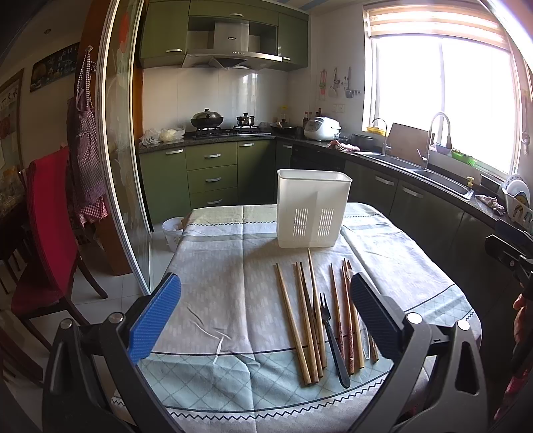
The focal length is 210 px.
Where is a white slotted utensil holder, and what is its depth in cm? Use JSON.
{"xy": [313, 213], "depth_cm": 39.9}
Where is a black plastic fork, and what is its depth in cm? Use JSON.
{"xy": [329, 333], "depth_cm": 25.3}
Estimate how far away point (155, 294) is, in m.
0.084
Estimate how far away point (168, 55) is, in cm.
122.1
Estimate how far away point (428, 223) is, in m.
0.772
